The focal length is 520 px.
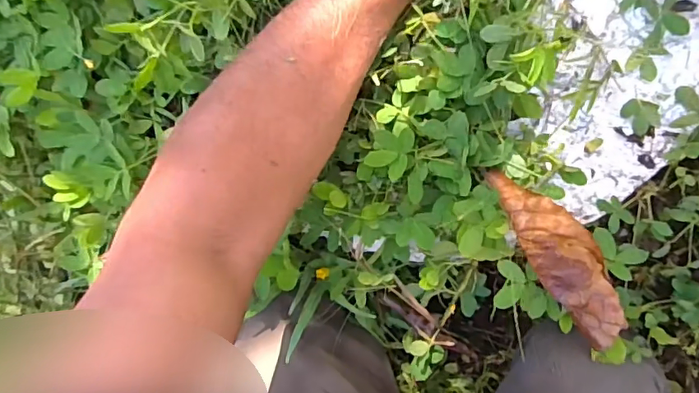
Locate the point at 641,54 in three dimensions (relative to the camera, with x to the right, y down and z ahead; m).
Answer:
(0.203, -0.099, 0.343)

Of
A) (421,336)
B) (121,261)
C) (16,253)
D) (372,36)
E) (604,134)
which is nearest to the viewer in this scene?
(121,261)

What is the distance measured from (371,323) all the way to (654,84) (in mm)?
383

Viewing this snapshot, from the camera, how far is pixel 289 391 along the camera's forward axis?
50.9 centimetres

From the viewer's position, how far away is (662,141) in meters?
0.355

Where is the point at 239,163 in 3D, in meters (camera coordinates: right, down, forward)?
(-0.056, -0.017, 0.287)

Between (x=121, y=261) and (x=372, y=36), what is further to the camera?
(x=372, y=36)

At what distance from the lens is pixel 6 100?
481 mm

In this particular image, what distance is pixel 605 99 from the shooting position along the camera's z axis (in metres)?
0.362

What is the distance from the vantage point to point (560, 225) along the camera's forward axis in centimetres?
33.9

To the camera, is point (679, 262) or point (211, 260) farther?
point (679, 262)

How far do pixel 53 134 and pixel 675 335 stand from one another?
1.923ft

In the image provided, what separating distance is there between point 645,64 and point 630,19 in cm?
3.3

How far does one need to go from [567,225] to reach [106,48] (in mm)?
388

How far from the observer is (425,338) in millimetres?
509

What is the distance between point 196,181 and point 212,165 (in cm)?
1.1

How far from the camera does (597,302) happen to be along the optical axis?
1.114ft

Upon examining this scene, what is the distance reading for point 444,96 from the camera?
342 mm

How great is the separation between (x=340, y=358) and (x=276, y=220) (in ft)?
0.866

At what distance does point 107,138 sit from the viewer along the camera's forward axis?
466mm

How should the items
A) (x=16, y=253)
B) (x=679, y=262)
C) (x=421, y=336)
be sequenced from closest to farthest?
(x=679, y=262)
(x=421, y=336)
(x=16, y=253)

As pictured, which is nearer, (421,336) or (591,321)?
(591,321)

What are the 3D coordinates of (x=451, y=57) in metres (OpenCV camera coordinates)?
(0.066, -0.089, 0.331)
